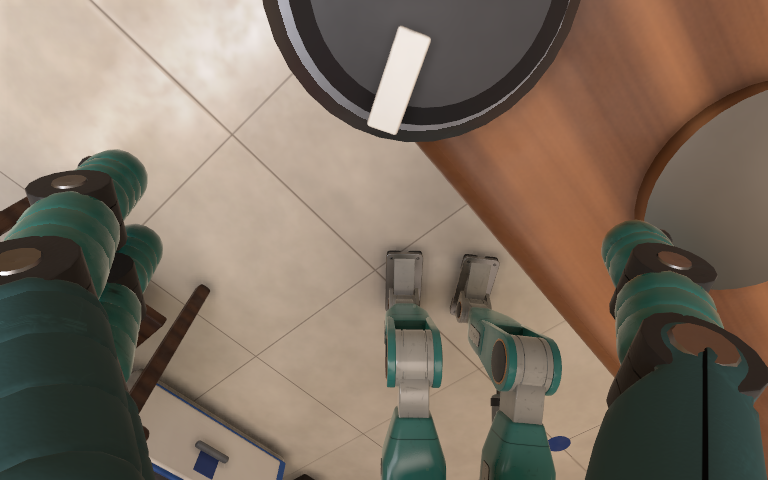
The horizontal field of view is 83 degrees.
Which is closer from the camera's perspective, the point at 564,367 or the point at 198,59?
the point at 198,59

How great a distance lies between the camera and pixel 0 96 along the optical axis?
37.67 inches

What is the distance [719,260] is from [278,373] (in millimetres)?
1338

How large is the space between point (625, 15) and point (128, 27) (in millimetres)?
1004

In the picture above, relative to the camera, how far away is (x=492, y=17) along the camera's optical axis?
0.124 m

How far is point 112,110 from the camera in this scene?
971 mm

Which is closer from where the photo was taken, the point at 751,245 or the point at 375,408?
the point at 751,245

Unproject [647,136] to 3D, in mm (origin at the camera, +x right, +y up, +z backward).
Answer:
(125, 49, -205)

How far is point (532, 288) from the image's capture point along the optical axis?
121.4 centimetres

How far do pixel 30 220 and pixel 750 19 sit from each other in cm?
25.6

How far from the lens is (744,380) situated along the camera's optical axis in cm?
7.1

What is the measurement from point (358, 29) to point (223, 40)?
0.909 m

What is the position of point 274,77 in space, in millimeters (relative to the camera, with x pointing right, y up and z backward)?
(-237, 352, -934)

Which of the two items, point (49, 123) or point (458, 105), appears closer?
point (458, 105)

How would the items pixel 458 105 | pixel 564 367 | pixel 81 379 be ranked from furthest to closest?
1. pixel 564 367
2. pixel 458 105
3. pixel 81 379

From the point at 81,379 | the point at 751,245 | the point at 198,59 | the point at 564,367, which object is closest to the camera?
the point at 81,379

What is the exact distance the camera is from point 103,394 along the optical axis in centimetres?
5.2

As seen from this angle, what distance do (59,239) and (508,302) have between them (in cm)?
124.9

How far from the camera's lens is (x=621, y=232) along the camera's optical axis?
0.123 metres

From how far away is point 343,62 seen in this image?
0.428ft

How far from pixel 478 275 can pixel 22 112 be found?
1149mm

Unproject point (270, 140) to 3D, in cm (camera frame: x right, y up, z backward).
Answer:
(-26.4, 23.2, -100.4)

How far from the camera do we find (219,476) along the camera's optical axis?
1.317 metres
